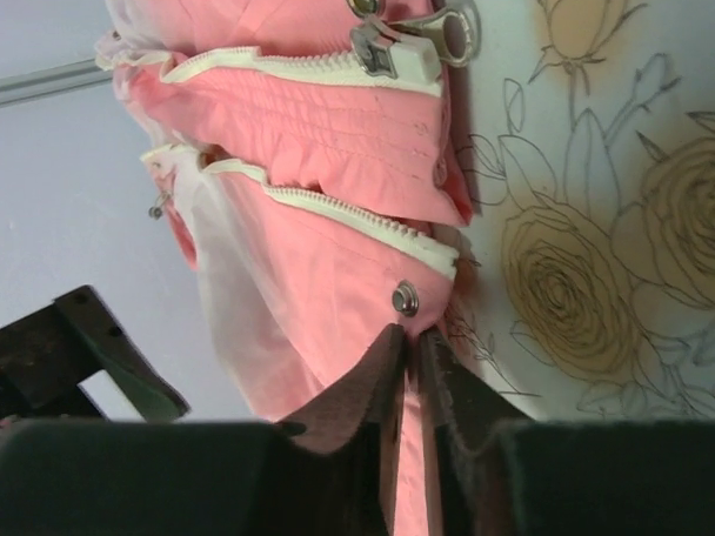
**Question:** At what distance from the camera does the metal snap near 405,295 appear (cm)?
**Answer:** I'd estimate 14.7 centimetres.

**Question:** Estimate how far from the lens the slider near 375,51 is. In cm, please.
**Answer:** Close to 10.5 centimetres.

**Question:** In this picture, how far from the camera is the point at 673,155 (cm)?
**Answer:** Around 6.8 centimetres.

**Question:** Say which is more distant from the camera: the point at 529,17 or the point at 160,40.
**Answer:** The more distant is the point at 160,40.

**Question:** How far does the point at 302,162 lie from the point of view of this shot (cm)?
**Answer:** Maybe 17.9 centimetres.

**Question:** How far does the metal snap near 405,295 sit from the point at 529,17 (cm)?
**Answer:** Approximately 8.3 centimetres.

